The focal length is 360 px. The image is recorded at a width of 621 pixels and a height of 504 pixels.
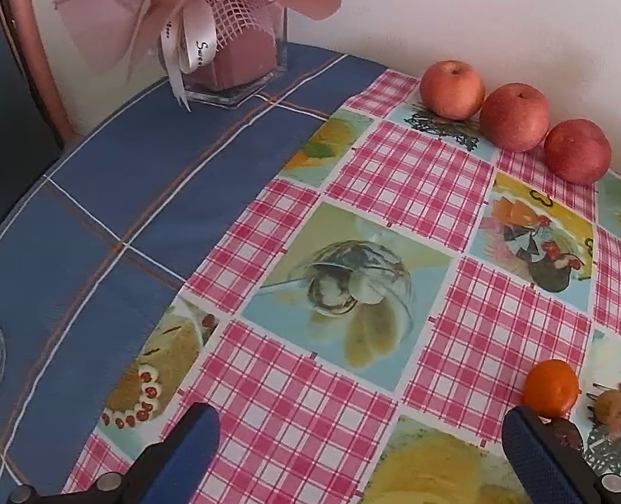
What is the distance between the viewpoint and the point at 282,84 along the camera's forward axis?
1.342ft

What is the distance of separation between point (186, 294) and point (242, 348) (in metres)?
0.062

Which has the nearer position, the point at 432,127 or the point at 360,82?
the point at 432,127

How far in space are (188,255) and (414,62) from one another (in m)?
0.371

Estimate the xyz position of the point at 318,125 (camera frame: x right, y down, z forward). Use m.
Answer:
(0.006, -0.131, 0.355)

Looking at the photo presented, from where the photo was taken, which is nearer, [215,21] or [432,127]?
[215,21]

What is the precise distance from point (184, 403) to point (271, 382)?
0.197ft

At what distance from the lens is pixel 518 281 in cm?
24.3

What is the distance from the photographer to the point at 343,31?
1.438 ft

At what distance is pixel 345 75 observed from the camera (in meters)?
0.419

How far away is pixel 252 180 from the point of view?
0.312 metres

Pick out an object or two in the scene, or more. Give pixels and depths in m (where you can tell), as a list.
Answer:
- glass vase (210, 1)
- orange (551, 387): 0.171 m

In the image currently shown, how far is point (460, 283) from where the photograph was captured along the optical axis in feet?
0.806

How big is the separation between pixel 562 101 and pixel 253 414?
460mm

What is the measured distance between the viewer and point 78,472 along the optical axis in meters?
0.177

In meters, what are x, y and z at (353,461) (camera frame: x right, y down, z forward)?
(0.023, 0.122, 0.183)

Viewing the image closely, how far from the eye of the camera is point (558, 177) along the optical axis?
1.039ft

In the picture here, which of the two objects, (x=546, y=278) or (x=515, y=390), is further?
(x=546, y=278)
